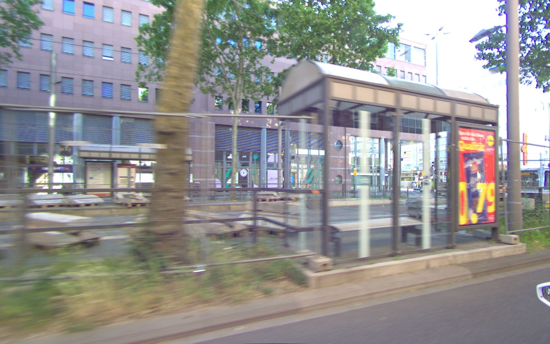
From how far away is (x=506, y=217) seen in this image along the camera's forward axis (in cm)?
642

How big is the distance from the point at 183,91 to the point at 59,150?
2552cm

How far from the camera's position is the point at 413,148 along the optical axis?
230ft

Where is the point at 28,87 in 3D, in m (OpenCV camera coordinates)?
(-19.42, -6.49, 22.02)

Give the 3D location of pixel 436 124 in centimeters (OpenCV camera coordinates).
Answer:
(376, -112, 666)

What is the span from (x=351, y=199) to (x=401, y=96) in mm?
12953

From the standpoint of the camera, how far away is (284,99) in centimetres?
503

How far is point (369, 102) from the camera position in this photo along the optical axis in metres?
4.18

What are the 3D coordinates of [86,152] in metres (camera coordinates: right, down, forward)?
(-9.13, -0.97, 13.54)

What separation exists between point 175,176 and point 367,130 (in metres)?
2.76

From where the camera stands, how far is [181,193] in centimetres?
347

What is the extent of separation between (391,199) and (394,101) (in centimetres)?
147

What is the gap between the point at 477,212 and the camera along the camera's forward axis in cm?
526

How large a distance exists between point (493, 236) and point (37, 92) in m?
29.5

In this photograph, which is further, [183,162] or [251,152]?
[251,152]

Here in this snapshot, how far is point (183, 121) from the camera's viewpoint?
3584mm

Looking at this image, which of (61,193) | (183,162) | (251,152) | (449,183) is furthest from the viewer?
(251,152)

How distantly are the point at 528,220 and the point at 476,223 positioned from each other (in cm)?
269

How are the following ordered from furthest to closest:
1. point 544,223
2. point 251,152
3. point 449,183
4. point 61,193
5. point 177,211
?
point 251,152, point 61,193, point 544,223, point 449,183, point 177,211

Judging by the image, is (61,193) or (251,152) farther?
(251,152)

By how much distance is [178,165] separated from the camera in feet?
11.5

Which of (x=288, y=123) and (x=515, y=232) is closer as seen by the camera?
(x=288, y=123)

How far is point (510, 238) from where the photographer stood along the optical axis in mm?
5328
